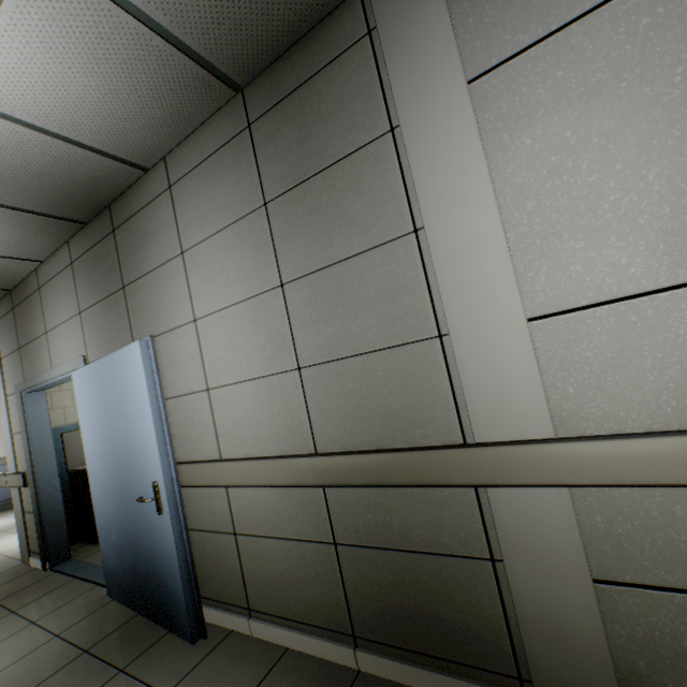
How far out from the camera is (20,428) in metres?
4.20

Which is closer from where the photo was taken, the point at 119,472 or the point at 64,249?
the point at 119,472

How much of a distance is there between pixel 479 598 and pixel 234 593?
167 centimetres

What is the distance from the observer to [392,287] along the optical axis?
5.32 ft

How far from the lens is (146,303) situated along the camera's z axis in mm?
2674

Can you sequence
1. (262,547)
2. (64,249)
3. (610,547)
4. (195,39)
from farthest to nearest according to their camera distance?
(64,249) → (262,547) → (195,39) → (610,547)

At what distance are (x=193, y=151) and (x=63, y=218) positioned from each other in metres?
1.52

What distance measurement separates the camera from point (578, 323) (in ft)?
4.15

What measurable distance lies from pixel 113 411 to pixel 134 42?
238 cm

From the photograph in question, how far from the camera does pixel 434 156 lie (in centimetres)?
147

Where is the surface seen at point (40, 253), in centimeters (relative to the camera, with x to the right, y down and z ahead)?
(-299, -88, 338)

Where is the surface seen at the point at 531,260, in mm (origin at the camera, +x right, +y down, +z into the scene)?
(729, -322, 1329)

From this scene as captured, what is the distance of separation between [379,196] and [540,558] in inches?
66.0

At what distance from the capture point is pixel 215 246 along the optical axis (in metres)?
2.24

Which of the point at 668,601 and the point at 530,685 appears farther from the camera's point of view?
the point at 530,685

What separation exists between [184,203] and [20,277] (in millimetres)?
2859

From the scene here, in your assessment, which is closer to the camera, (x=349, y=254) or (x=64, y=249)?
(x=349, y=254)

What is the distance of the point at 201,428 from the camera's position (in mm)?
2414

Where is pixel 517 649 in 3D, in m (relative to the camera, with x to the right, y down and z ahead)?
(0.72, 1.27, 1.43)

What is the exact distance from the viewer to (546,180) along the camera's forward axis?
1.29 metres

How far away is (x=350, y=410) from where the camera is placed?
1.78 metres

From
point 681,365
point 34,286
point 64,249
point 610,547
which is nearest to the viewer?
point 681,365

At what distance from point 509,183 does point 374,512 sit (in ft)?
5.31
